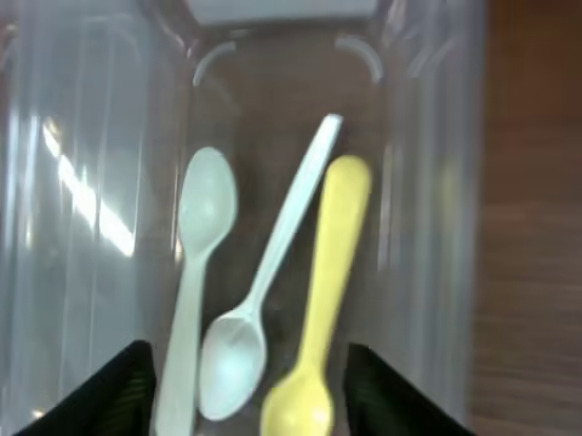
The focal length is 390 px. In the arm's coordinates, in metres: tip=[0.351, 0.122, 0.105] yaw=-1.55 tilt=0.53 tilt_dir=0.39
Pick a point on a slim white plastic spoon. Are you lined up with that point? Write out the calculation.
Slim white plastic spoon: at (270, 273)
Spot straight below the gripper: (292, 297)
Offset right in the picture ≈ -0.011 m
Offset up in the picture ≈ 0.012 m
Picture right, in the arm's axes = (cos(yaw), sin(yaw)) = (cos(-1.55), sin(-1.55)) = (0.021, -1.000)
Picture up, in the arm's axes = (-sin(yaw), cos(yaw)) = (1.000, 0.021)
Move = offset right × picture right + offset up × picture up = -0.011 × (0.021, -1.000) + 0.012 × (1.000, 0.021) = (0.012, 0.011) m
Target = tip + move = (0.351, 0.122) + (0.012, 0.011) = (0.363, 0.133) m
Length of the move = √(0.012² + 0.011²) = 0.016 m
Lined up (within 0.02 m)? 0.016 < 0.02, so yes
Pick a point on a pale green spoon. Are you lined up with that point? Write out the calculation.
Pale green spoon: at (198, 279)
Spot straight below the gripper: (292, 297)
Offset right in the picture ≈ -0.051 m
Offset up in the picture ≈ 0.008 m
Picture right, in the arm's axes = (cos(yaw), sin(yaw)) = (cos(-1.55), sin(-1.55)) = (0.021, -1.000)
Picture up, in the arm's axes = (-sin(yaw), cos(yaw)) = (1.000, 0.021)
Move = offset right × picture right + offset up × picture up = -0.051 × (0.021, -1.000) + 0.008 × (1.000, 0.021) = (0.007, 0.051) m
Target = tip + move = (0.351, 0.122) + (0.007, 0.051) = (0.358, 0.173) m
Length of the move = √(0.007² + 0.051²) = 0.051 m
Lined up (within 0.02 m)? 0.051 ≥ 0.02, so no
